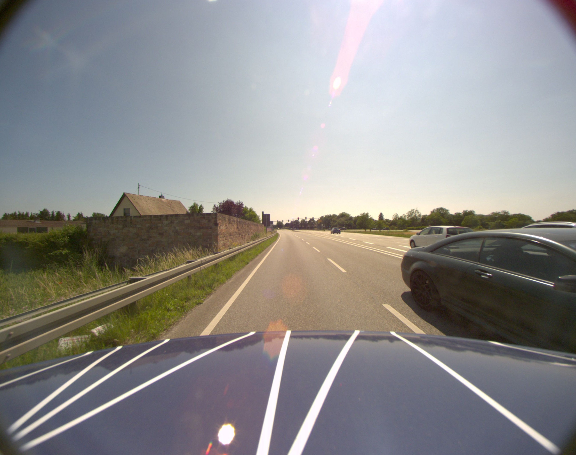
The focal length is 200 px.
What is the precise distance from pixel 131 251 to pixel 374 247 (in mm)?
15707

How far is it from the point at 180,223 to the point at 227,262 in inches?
153

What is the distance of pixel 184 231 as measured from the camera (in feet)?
33.0

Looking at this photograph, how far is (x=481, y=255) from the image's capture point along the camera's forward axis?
3.68 meters

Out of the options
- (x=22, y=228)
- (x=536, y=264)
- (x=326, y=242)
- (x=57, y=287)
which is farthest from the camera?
(x=22, y=228)

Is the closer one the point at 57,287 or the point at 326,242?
the point at 57,287

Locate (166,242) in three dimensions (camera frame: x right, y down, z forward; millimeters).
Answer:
(-6352, 674, 10462)

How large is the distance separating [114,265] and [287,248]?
35.8 feet

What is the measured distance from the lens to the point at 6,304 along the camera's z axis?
661 centimetres

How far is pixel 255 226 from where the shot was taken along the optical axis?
1032 inches

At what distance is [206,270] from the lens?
19.2ft

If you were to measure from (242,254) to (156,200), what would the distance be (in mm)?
32614

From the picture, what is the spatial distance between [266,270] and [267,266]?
81 cm

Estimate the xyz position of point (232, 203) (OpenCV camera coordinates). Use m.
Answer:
(-9.50, -4.42, 34.09)

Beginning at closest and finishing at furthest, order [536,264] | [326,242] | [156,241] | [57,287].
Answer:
[536,264] < [57,287] < [156,241] < [326,242]

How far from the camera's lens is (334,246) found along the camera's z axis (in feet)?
56.3

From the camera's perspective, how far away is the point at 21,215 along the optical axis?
61.5 m

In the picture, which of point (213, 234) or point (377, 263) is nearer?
point (377, 263)

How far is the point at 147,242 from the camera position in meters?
10.8

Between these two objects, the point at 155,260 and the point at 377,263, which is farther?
the point at 155,260

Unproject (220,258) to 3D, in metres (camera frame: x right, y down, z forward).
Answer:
(-2.36, 0.98, 6.92)

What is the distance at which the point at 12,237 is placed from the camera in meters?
12.9

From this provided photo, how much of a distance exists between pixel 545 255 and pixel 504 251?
2.51 feet
